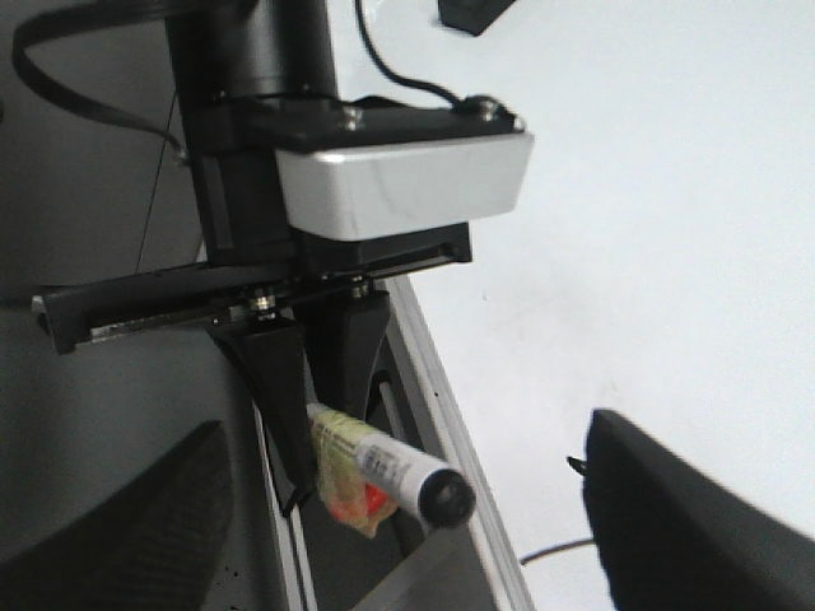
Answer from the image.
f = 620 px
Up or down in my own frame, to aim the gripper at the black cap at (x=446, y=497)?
down
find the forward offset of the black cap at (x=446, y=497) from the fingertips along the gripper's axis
roughly 4.0 cm
